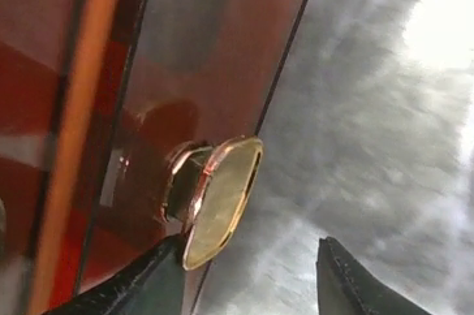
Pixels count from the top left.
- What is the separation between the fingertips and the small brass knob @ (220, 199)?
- The small brass knob @ (220, 199) is 0.8 in away.
